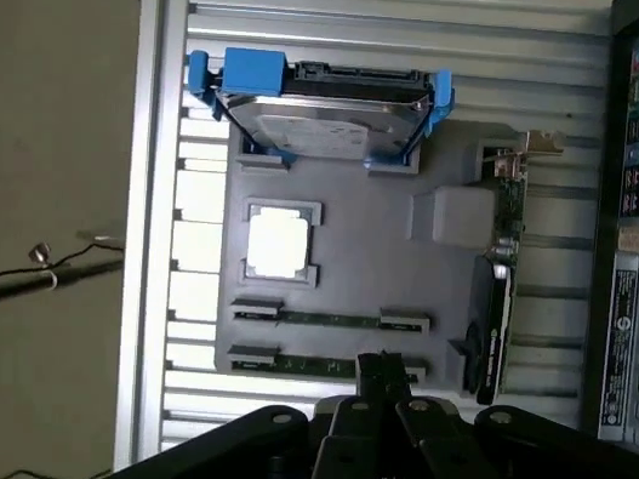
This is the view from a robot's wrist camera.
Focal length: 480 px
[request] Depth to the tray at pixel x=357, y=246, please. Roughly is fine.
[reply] The depth of the tray at pixel x=357, y=246 is 36 cm.
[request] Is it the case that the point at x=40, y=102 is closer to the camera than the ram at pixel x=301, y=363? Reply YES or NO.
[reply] NO
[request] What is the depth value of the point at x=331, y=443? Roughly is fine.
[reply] The depth of the point at x=331, y=443 is 9 cm.
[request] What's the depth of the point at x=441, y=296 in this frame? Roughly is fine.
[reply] The point at x=441, y=296 is at a depth of 36 cm.
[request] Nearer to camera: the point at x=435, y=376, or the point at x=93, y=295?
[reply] When the point at x=435, y=376 and the point at x=93, y=295 are compared by distance to the camera, the closer is the point at x=435, y=376.
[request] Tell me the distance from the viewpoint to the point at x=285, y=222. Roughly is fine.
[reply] Looking through the camera, the point at x=285, y=222 is about 35 cm away.
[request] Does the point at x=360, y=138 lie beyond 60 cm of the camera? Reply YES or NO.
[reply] NO
